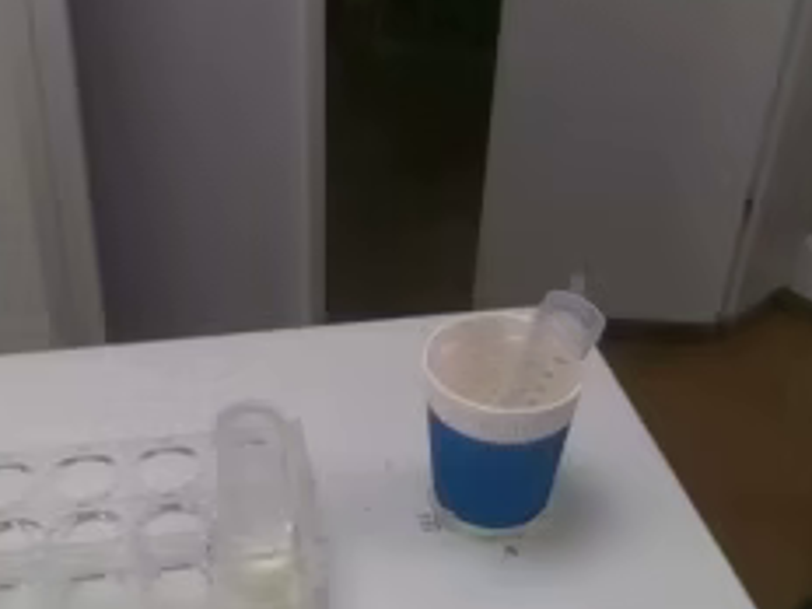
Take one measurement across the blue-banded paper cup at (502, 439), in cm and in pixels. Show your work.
Actual size: about 10.5 cm
Edge pixels: (502, 313), (502, 530)
Size in the image = 530 - 313 = 217 px
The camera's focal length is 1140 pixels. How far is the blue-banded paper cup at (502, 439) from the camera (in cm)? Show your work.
Depth = focal length * actual size / size in the image = 1140 * 10.5 / 217 = 55.2 cm
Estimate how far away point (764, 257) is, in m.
1.780
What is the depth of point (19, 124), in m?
1.088
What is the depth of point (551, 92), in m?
1.626
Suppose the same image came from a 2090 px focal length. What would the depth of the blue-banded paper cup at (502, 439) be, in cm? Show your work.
Depth = focal length * actual size / size in the image = 2090 * 10.5 / 217 = 101.1 cm
